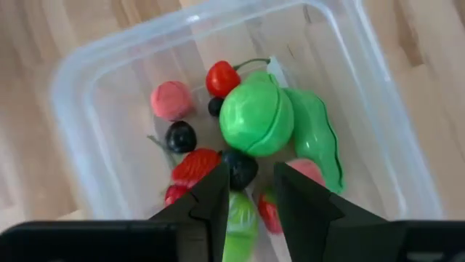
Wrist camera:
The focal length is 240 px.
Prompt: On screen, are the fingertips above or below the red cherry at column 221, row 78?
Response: below

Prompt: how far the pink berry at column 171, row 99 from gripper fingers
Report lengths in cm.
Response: 8.6 cm

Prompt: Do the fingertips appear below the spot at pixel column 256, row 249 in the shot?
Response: no

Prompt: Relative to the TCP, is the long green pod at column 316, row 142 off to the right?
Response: yes

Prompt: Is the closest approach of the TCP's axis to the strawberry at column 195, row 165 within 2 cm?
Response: no

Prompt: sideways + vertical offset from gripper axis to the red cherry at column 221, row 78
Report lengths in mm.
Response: left by 19 mm, up by 35 mm

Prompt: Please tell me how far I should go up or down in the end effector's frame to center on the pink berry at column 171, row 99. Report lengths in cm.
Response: up by 2.2 cm

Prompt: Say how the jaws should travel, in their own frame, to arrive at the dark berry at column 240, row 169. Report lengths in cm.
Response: left by 0.6 cm, down by 2.1 cm, forward by 4.3 cm

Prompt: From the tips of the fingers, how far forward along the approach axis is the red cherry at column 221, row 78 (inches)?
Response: 2.7 in

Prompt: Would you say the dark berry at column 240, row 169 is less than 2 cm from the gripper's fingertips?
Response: no

